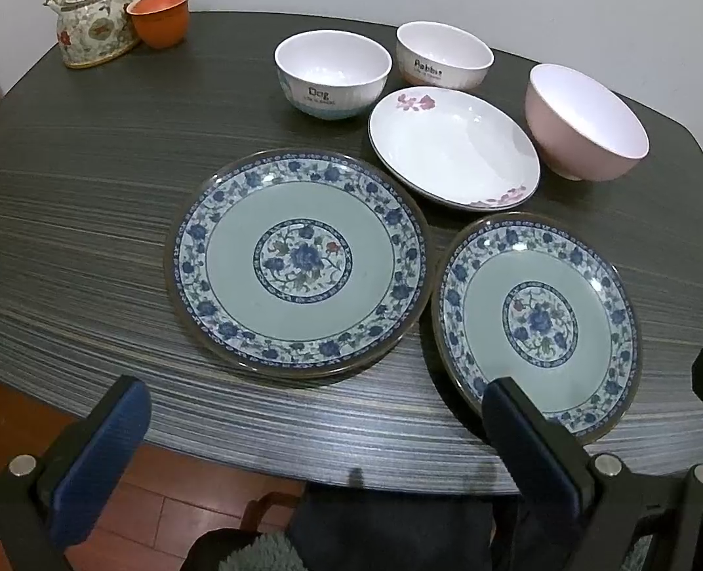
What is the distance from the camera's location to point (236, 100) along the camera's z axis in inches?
15.65

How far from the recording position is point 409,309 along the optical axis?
27.7 cm

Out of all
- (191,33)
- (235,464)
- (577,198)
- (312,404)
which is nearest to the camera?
(235,464)

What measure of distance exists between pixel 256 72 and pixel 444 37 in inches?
9.36

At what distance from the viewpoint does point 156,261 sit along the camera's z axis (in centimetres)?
29.4

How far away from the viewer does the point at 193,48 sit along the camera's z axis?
0.45 meters

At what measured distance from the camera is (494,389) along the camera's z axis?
11.0 cm

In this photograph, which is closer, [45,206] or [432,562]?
[432,562]

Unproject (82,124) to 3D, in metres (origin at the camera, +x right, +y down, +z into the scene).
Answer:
(-0.306, -0.181, 0.362)

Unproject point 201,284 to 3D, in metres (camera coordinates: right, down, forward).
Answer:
(-0.107, 0.000, 0.276)

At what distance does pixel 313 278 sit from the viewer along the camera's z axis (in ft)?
0.97

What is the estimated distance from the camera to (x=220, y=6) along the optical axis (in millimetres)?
506

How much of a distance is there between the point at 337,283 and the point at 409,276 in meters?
0.05

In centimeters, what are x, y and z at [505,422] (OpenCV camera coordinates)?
(4.3, 3.8, 10.1)

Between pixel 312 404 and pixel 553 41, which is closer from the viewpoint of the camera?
pixel 312 404

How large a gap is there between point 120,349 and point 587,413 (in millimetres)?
346

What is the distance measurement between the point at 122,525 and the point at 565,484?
3.249 ft

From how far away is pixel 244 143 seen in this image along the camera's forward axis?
0.36 m

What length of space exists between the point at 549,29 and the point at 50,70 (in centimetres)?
76.7

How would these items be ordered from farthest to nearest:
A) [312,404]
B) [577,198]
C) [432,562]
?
[577,198] → [312,404] → [432,562]

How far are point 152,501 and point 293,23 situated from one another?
3.233 feet

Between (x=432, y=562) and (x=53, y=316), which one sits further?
(x=53, y=316)

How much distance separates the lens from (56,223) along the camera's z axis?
29.7 cm
